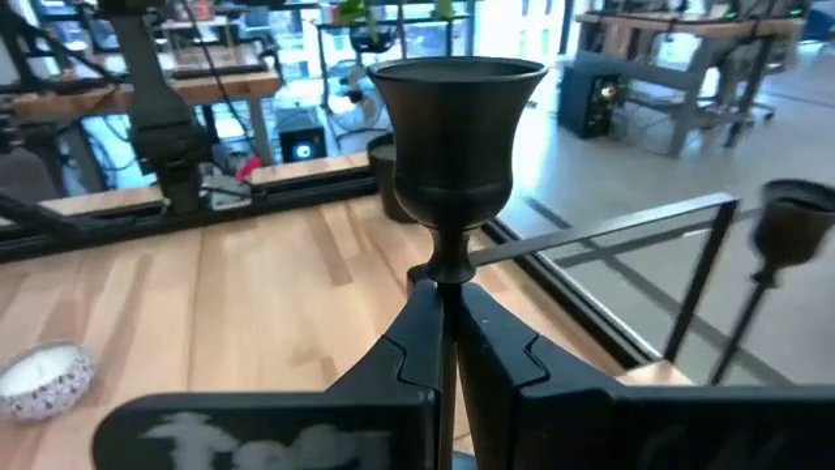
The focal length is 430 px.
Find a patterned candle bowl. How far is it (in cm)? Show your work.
Pixel: (47, 374)
Endpoints: (46, 344), (46, 417)
Span in pixels = 417 - 344 = 73 px
Actual span: about 6.1 cm
Distance = focal length * actual span / span in pixels = 430 * 6.1 / 73 = 35.9 cm
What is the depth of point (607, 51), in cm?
345.0
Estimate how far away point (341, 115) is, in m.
3.33
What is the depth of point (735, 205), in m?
0.24
